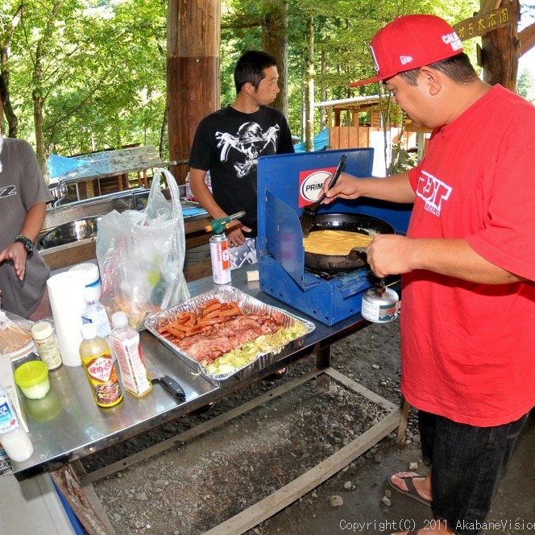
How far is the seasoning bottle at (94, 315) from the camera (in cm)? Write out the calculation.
Edges: (87, 287), (100, 337)
Actual span ≈ 20.8 cm
Span in pixels = √((100 - 87)² + (337 - 287)²) = 52 px
Focal length ≈ 460 px
Distance from the camera = focal length × actual span / span in pixels = 460 × 20.8 / 52 = 184.0 cm
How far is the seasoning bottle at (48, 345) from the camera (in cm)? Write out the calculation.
Edges: (39, 321), (53, 370)
Actual span ≈ 19.8 cm
Span in pixels = √((53 - 39)² + (370 - 321)²) = 51 px
Distance from the camera = focal length × actual span / span in pixels = 460 × 19.8 / 51 = 178.6 cm
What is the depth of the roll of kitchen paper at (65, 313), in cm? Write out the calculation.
Edges: (65, 271), (69, 366)
Actual span ≈ 36.9 cm
Span in pixels = √((69 - 65)² + (366 - 271)²) = 95 px
Distance from the camera = focal length × actual span / span in pixels = 460 × 36.9 / 95 = 178.7 cm
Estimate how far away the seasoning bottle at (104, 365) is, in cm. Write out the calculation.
Edges: (87, 323), (110, 407)
Actual span ≈ 30.1 cm
Span in pixels = √((110 - 87)² + (407 - 323)²) = 87 px
Distance from the camera = focal length × actual span / span in pixels = 460 × 30.1 / 87 = 159.1 cm
